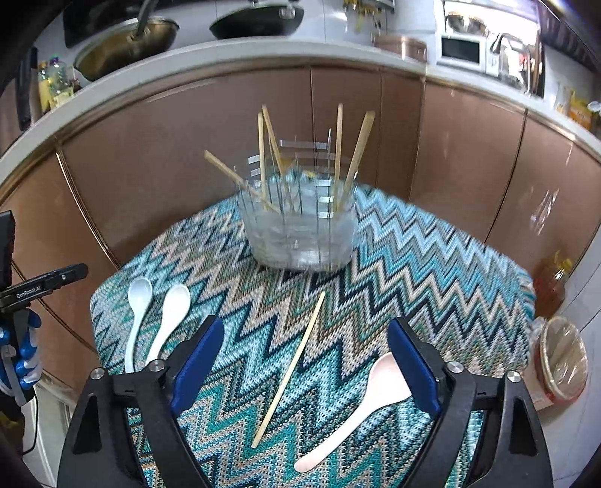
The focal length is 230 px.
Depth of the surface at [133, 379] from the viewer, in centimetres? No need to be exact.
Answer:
I'd say 6 cm.
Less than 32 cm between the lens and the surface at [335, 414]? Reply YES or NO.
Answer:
YES.
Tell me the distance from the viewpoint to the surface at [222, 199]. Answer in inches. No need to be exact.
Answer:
19 in or so.
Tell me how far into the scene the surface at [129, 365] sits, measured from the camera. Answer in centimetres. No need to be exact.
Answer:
The camera is 20 cm from the surface at [129, 365].
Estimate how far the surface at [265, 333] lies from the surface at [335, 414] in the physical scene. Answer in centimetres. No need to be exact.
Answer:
About 12 cm, straight-line.
